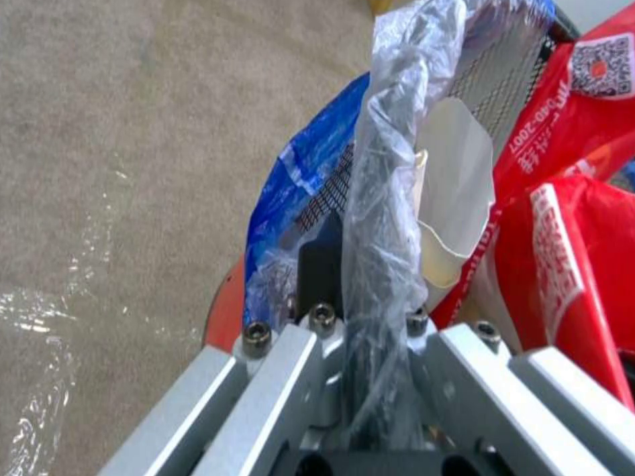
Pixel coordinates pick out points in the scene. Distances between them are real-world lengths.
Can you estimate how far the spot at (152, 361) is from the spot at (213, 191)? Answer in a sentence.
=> The 3D distance between the spot at (213, 191) and the spot at (152, 361) comes to 226 mm.
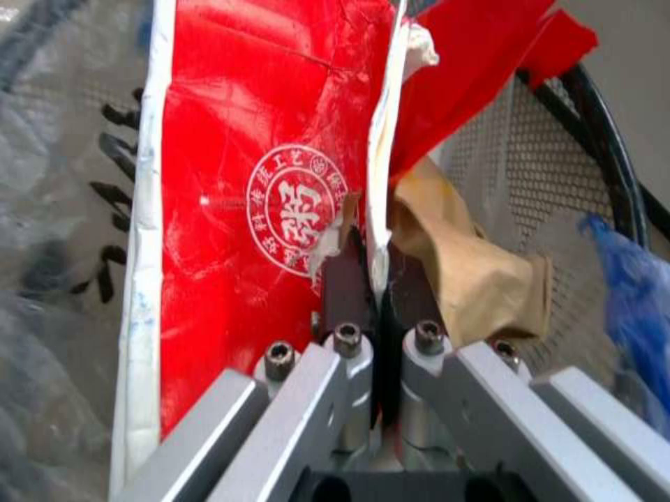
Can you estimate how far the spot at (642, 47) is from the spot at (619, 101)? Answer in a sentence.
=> The 3D distance between the spot at (619, 101) and the spot at (642, 47) comes to 133 mm.
